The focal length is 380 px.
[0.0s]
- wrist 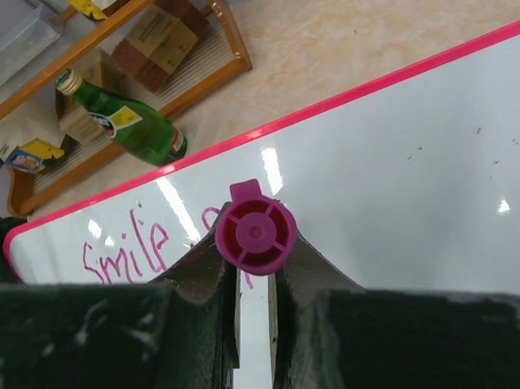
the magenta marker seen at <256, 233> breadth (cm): 1.6
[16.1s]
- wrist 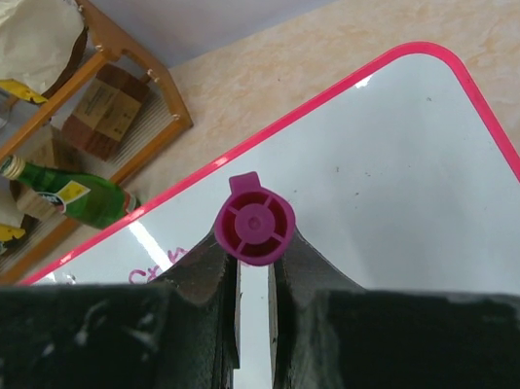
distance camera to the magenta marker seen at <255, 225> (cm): 8.4
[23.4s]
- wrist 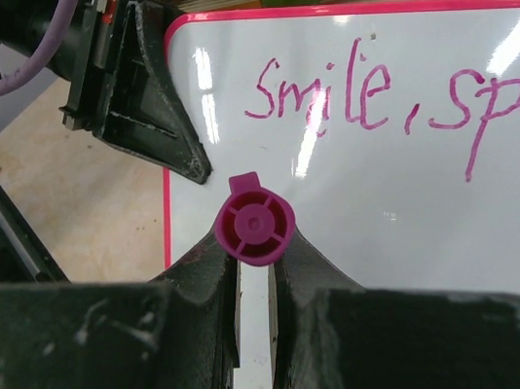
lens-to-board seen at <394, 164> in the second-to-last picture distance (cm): 20.2
